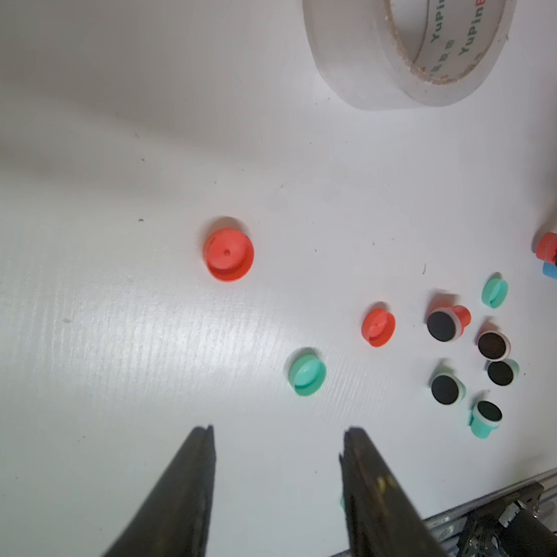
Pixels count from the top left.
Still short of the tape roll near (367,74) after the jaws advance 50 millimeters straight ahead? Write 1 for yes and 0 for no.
1

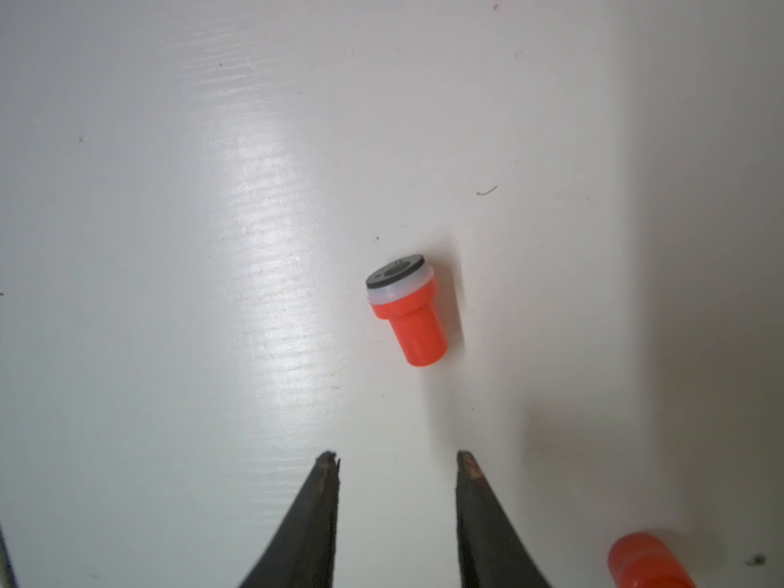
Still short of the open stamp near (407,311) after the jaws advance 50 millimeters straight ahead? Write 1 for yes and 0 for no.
0

